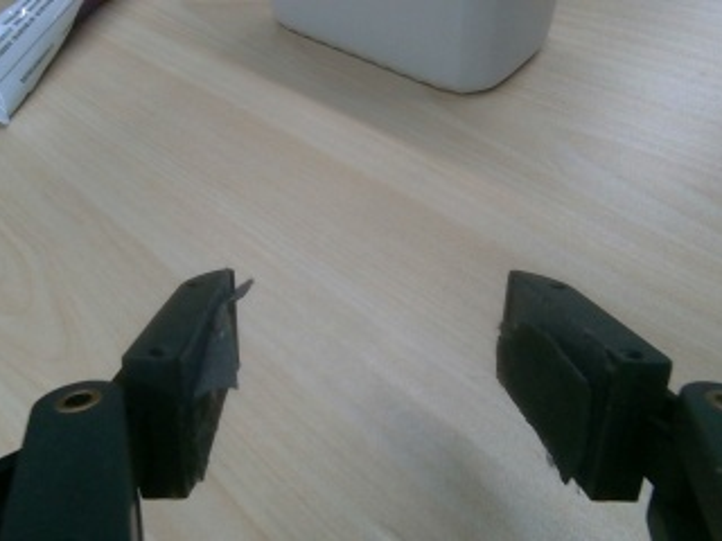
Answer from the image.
Query: Estimate the camera's range to the point at (285, 393).
Result: About 15.0 centimetres.
Query: Which object, the point at (558, 355) or the point at (682, 305), has more distance to the camera?
Result: The point at (682, 305).
Query: Say how far the point at (682, 305) is from the point at (285, 393).
Result: About 12.5 centimetres.
Query: Estimate how far from the lens the point at (443, 359) is.
Result: About 15.3 centimetres.
